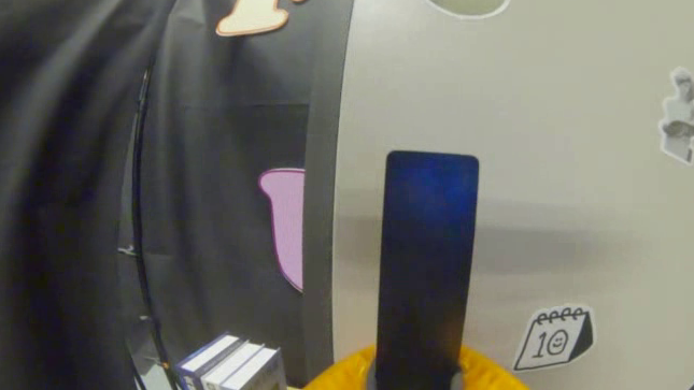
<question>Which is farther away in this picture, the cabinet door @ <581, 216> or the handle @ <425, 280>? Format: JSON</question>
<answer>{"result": "cabinet door"}</answer>
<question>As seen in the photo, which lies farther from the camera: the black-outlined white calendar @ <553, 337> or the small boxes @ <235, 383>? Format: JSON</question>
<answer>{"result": "small boxes"}</answer>
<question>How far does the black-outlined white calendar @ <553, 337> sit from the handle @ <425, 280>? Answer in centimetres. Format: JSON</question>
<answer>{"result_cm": 8.9}</answer>
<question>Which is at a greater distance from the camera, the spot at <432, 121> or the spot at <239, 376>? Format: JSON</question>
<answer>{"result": "spot at <239, 376>"}</answer>
